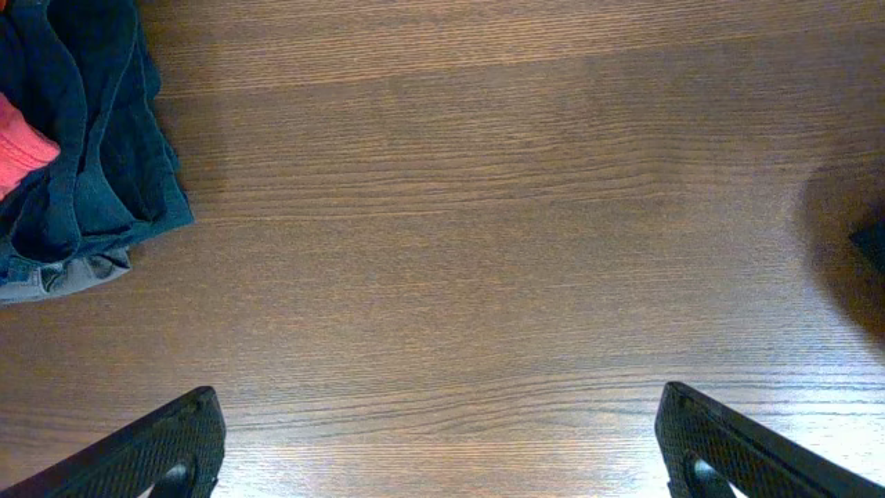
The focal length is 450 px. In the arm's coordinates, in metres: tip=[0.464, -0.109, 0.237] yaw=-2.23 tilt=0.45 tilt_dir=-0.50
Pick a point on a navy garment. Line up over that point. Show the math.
Navy garment: pixel (103, 199)
Where the gripper would land: (465, 290)
Error right in the image ≈ -0.239 m
Error up in the image ≈ 0.060 m
Image right, in the arm's axes = (cos(yaw), sin(yaw)) = (cos(-2.23), sin(-2.23)) = (-0.612, -0.790)
Image up, in the arm's axes = (-sin(yaw), cos(yaw)) = (0.790, -0.612)
Move = error right · image right + error up · image up = -0.239 · (-0.612, -0.790) + 0.060 · (0.790, -0.612) = (0.194, 0.152) m
New position = tip + move = (0.464, -0.109) + (0.194, 0.152) = (0.658, 0.043) m
Length of the move = √(0.194² + 0.152²) = 0.246 m
Already lined up (within 0.02 m)? 0.246 ≥ 0.02, so no
